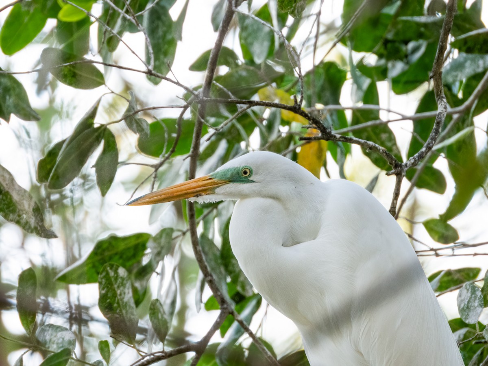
Q1. Quick one: the point at (x=367, y=205) or the green leaf near (x=105, y=255), which is farther out from the camera?
A1. The green leaf near (x=105, y=255).

Q2. Which is closer: the point at (x=420, y=43), the point at (x=334, y=295)?
A2. Closer: the point at (x=334, y=295)

Q3. What distance separates the point at (x=184, y=145) from the camera?
A3. 98.9 centimeters, roughly.

Q4. Give the 3D distance separating the point at (x=420, y=43) and the green leaf near (x=105, y=255).
A4. About 51.5 centimeters apart.

